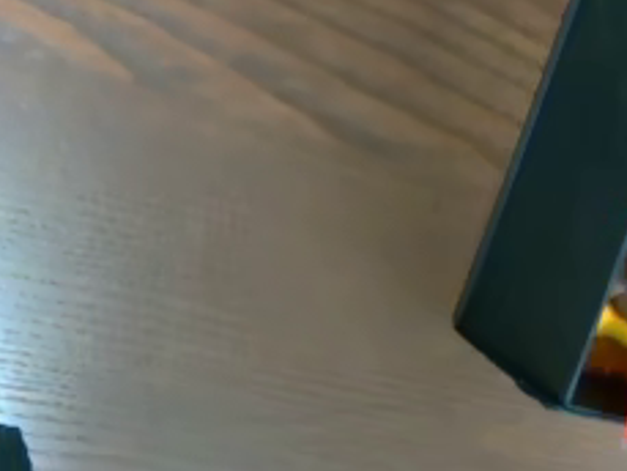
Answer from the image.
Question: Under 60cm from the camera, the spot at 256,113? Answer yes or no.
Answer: Yes.

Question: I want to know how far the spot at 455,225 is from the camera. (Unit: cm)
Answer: About 35.3cm.

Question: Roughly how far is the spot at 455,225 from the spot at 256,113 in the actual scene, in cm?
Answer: About 9.2cm.

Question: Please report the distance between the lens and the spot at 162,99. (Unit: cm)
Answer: About 31.3cm.

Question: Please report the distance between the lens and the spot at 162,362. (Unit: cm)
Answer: About 33.6cm.

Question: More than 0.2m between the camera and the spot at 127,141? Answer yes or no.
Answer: Yes.

